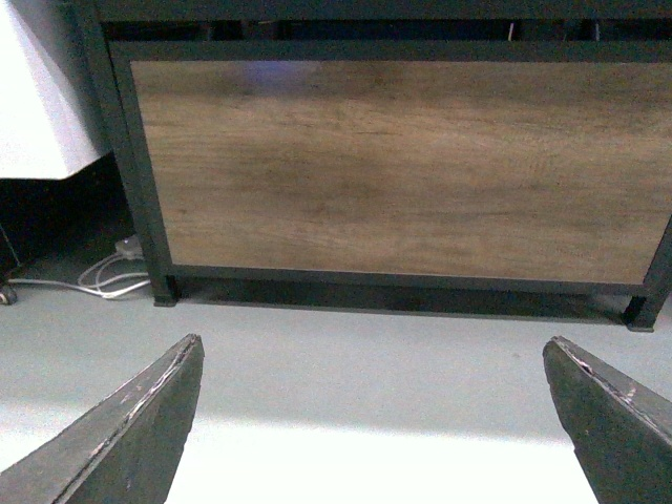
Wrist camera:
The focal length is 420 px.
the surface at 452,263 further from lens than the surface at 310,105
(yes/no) yes
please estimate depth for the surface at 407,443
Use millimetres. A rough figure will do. About 639 mm from the camera.
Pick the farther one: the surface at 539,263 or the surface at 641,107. The surface at 539,263 is deeper.
